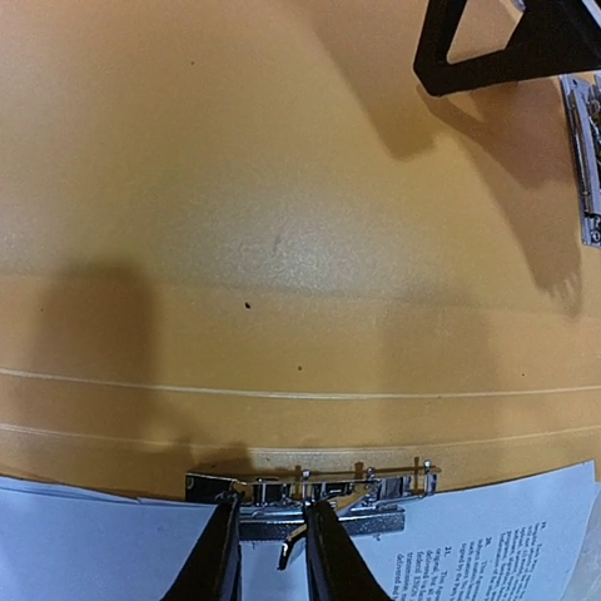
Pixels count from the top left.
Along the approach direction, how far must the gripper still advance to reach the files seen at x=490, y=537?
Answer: About 0.031 m along the axis.
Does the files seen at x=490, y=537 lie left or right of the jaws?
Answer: Right, judging by the image.
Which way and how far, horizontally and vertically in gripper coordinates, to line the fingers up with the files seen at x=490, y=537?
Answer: Go 0.099 m right and 0.074 m down.
